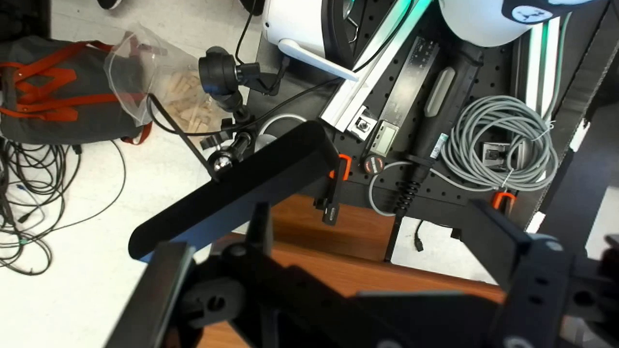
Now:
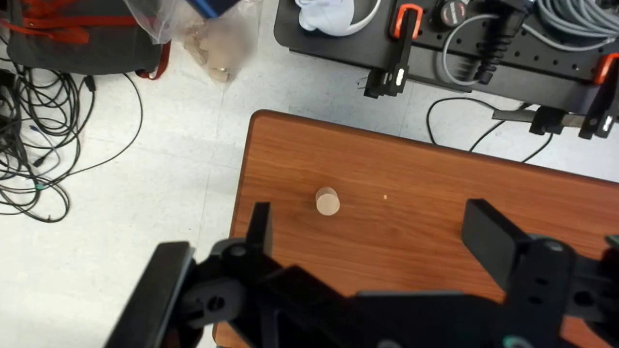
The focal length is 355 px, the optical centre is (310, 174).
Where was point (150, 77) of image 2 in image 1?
[133, 142]
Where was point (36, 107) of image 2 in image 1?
[23, 168]
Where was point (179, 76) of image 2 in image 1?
[161, 141]
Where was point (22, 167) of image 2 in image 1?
[6, 224]
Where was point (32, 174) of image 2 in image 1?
[16, 230]
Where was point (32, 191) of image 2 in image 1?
[15, 246]
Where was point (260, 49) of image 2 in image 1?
hidden
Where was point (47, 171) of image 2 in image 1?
[31, 227]
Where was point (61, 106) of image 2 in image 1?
[47, 167]
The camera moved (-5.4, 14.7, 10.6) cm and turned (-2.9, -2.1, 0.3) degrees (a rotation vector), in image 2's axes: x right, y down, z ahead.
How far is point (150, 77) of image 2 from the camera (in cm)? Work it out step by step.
Same point in image 1: (133, 142)
Lens distortion: small
Without the rotation = (133, 142) rotated by (2.9, 2.1, -0.3) degrees = (148, 125)
Disparity in y = 125 - 77 = 48 px
Pixels from centre = 125 - 174 = -49 px
Depth = (focal length * move down - pixels from centre * move ahead) / disparity = (355 * 14.7 - (-49) * 10.6) / 48 = (5218.5 - (-519.4)) / 48 = 5737.9 / 48 = 119.5 cm
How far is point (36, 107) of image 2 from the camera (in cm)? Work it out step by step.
Same point in image 1: (23, 168)
Lens distortion: small
Without the rotation = (23, 168) rotated by (2.9, 2.1, -0.3) degrees = (43, 152)
Disparity in y = 152 - 107 = 45 px
Pixels from centre = 152 - 174 = -22 px
Depth = (focal length * move down - pixels from centre * move ahead) / disparity = (355 * 14.7 - (-22) * 10.6) / 45 = (5218.5 - (-233.2)) / 45 = 5451.7 / 45 = 121.1 cm
